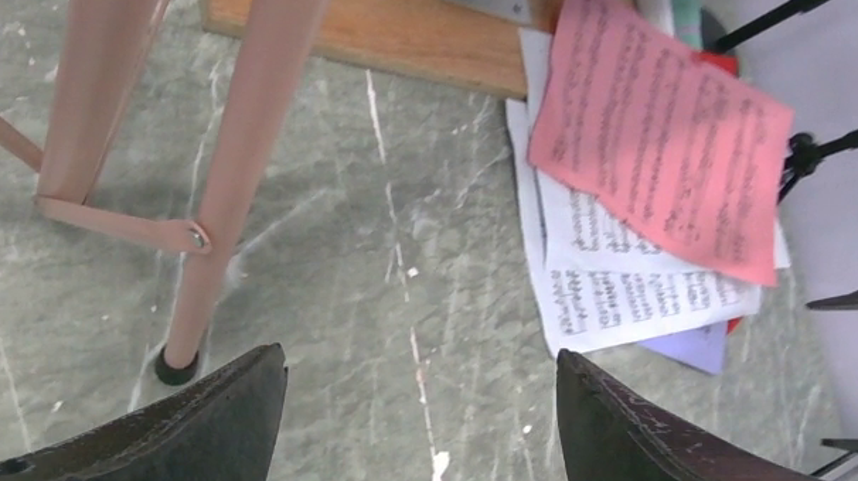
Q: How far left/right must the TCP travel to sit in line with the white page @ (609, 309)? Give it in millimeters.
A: 145 millimeters to the right
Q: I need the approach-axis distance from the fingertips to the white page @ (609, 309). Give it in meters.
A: About 0.235 meters
